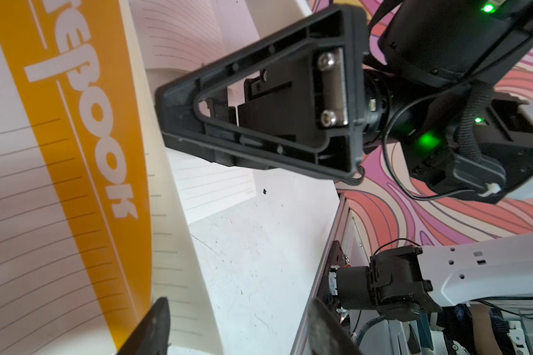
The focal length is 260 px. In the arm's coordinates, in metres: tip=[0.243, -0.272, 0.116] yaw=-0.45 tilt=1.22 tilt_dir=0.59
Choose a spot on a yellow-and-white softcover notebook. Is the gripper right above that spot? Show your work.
Yellow-and-white softcover notebook: at (29, 240)
Spot straight below the gripper: (95, 312)
Gap right in the image ~ -0.043 m
Gap up in the image ~ 0.031 m
Image right, in the arm's axes = (cos(yaw), sin(yaw)) = (cos(-0.45), sin(-0.45)) = (0.900, -0.435)
Image up, in the arm's axes = (-sin(yaw), cos(yaw)) = (0.435, 0.900)
Move = gap right * image right + gap up * image up = -0.043 * (0.900, -0.435) + 0.031 * (0.435, 0.900) = (-0.025, 0.047) m
Goal = tip + move = (0.243, -0.272) + (-0.025, 0.047) = (0.218, -0.225) m
Length of the move = sqrt((-0.025)**2 + 0.047**2) = 0.053 m
Lined up (within 0.02 m)? 0.053 >= 0.02, so no
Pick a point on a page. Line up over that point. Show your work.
Page: at (164, 21)
Spot straight below the gripper: (95, 312)
Gap right in the image ~ 0.004 m
Gap up in the image ~ 0.238 m
Image right, in the arm's axes = (cos(yaw), sin(yaw)) = (cos(-0.45), sin(-0.45)) = (0.900, -0.435)
Image up, in the arm's axes = (-sin(yaw), cos(yaw)) = (0.435, 0.900)
Move = gap right * image right + gap up * image up = 0.004 * (0.900, -0.435) + 0.238 * (0.435, 0.900) = (0.107, 0.212) m
Goal = tip + move = (0.243, -0.272) + (0.107, 0.212) = (0.350, -0.060) m
Length of the move = sqrt(0.107**2 + 0.212**2) = 0.237 m
Lined up before the move (within 0.02 m)? 0.237 >= 0.02, so no
